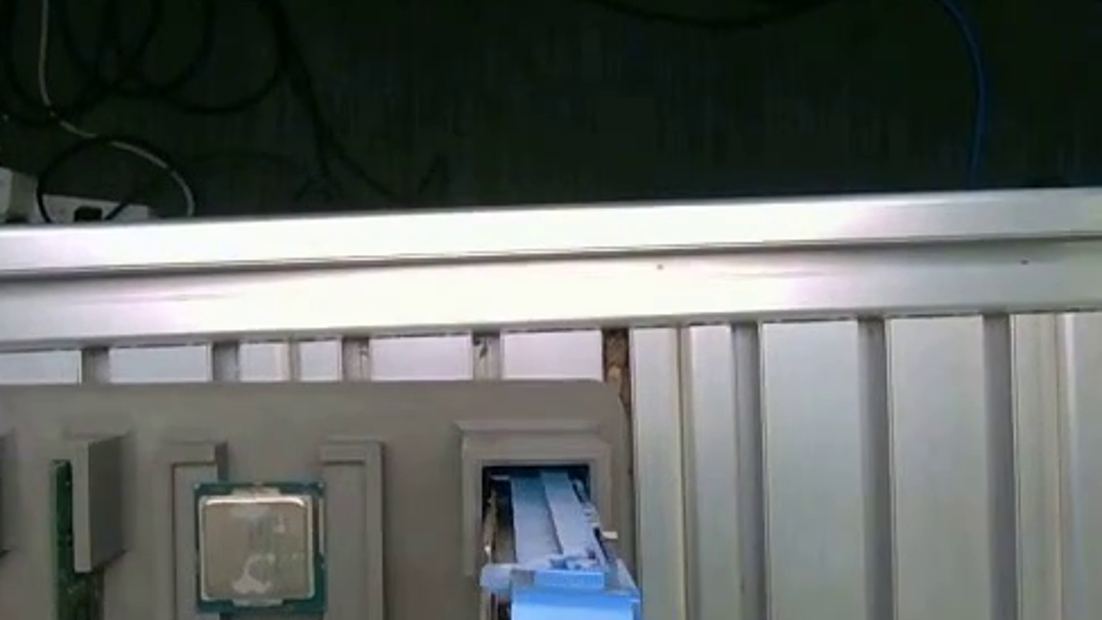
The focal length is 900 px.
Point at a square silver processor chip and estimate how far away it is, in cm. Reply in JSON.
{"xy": [254, 530], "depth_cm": 25.3}
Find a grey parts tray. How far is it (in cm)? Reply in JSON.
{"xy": [401, 451], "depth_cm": 26.4}
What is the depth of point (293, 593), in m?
0.255
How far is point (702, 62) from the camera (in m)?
1.121
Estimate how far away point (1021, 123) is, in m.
1.131
